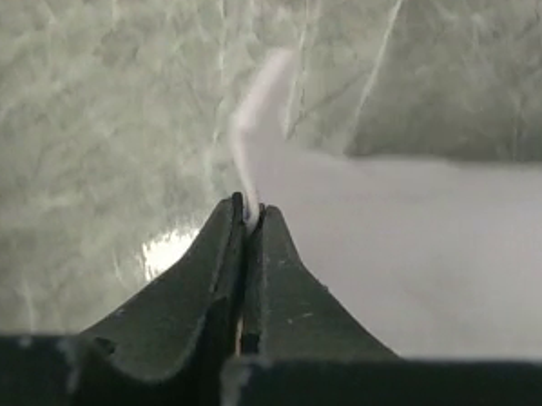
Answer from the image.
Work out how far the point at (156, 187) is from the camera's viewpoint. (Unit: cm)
Approximately 24.4 cm.
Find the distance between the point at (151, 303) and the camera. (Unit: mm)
Approximately 93 mm.
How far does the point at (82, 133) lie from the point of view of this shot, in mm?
Approximately 249 mm.
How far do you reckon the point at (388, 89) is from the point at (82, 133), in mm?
Approximately 107 mm.
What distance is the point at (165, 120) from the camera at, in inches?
Approximately 9.6 in.
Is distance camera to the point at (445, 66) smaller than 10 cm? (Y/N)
N.
